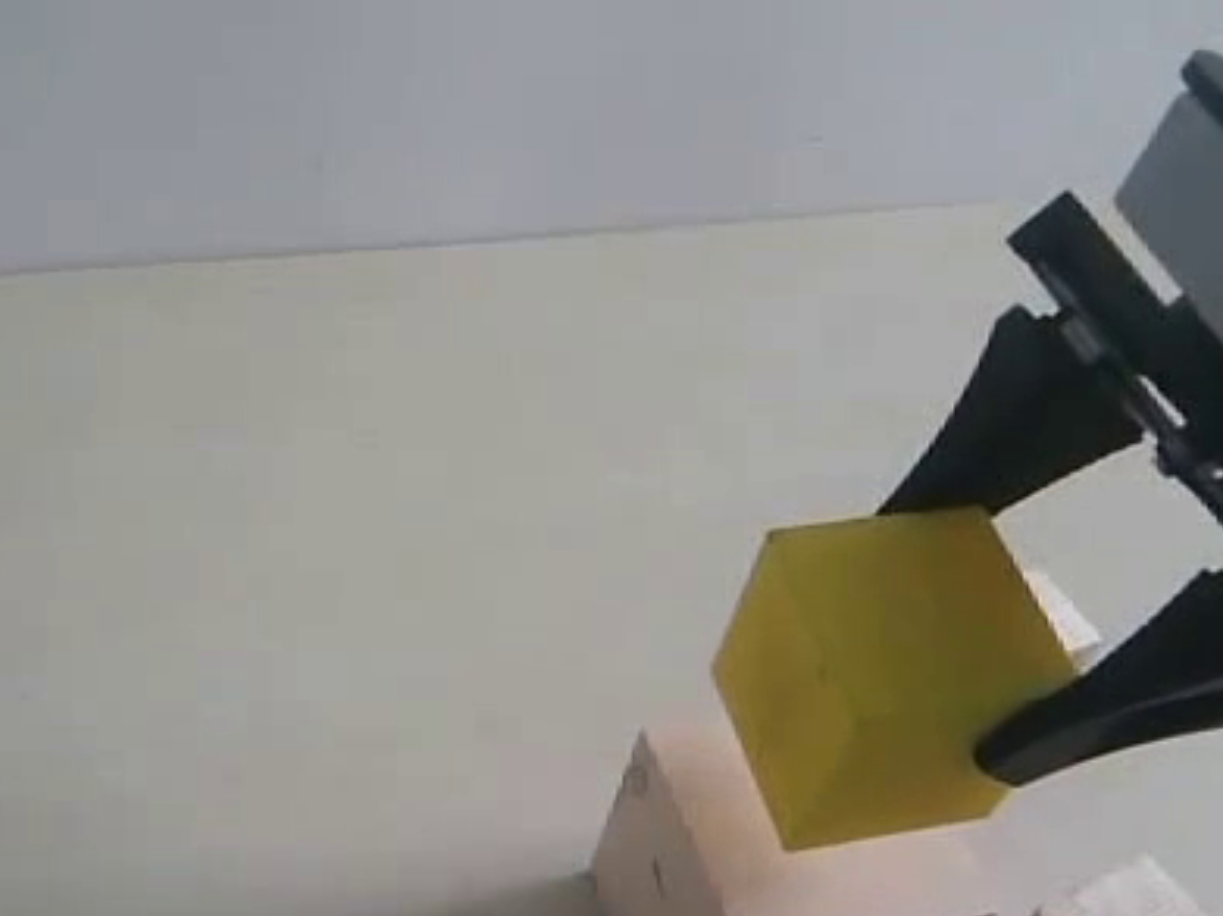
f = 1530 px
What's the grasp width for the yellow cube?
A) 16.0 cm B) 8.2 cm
B
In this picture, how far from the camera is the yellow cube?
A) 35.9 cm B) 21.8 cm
A
